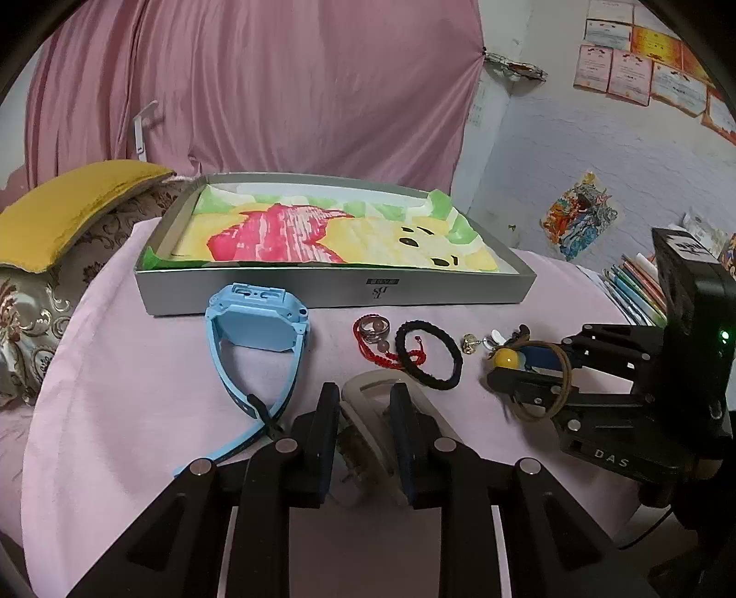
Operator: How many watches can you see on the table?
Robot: One
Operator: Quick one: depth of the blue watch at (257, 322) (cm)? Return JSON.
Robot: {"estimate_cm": 13.6}
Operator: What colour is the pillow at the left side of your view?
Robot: Yellow
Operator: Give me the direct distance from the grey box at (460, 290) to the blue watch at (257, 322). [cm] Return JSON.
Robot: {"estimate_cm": 16.0}
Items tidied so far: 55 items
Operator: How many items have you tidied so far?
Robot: 55 items
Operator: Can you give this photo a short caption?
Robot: A gripper reaches over a pink-covered table holding a watch, some bracelets and a shallow box with a painting in it.
